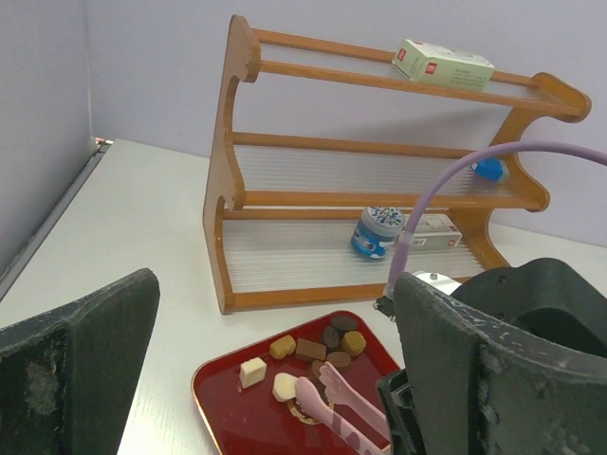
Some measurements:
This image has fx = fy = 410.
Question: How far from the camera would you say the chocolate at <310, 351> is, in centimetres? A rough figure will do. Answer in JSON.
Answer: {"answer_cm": 49}

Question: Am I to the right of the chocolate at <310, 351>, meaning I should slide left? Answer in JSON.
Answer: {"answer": false}

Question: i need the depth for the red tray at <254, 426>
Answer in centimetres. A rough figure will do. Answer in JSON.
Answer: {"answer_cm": 43}

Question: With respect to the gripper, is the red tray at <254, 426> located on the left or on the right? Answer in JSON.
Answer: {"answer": "left"}

